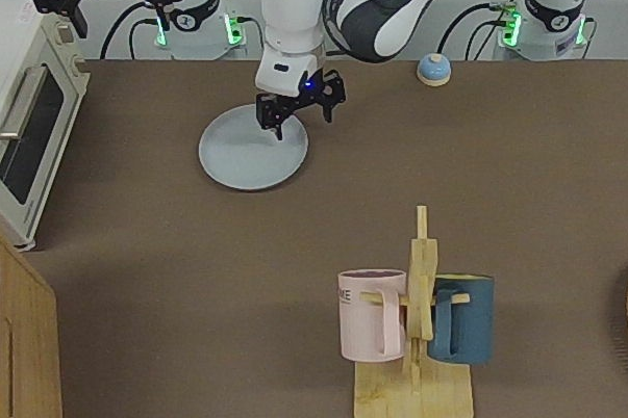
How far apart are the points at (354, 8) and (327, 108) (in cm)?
27.8
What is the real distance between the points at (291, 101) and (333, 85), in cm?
7.7
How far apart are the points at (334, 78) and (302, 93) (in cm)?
8.0
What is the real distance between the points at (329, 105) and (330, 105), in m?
0.003
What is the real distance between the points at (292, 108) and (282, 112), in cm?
1.9
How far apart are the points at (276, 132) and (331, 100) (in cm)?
10.9
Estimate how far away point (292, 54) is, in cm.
91.3
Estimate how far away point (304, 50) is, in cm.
91.6
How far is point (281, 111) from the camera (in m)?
1.046
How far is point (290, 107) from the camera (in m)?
1.031
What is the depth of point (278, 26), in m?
0.875
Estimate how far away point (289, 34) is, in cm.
88.8
